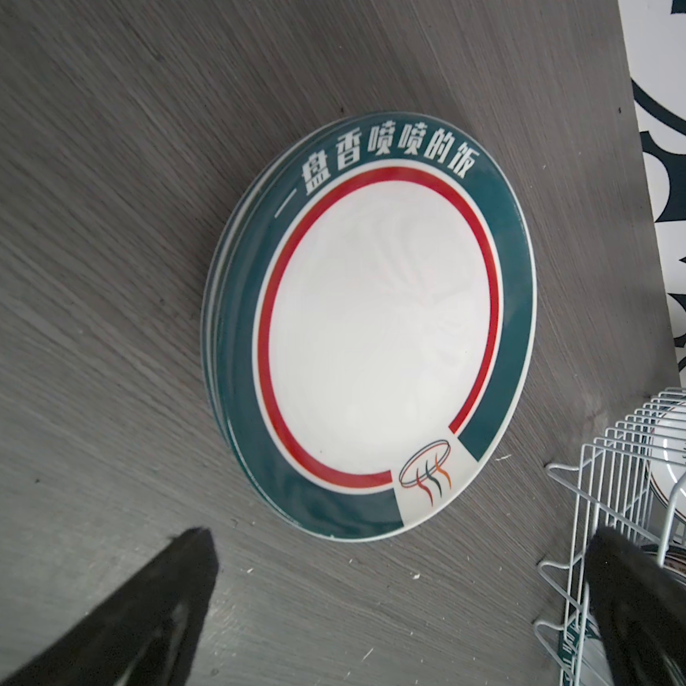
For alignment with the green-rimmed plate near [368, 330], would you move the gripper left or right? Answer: Should be left.
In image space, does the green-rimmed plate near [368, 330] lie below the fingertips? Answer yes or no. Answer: No.
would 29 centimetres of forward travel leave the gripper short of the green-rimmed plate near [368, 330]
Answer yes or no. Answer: no
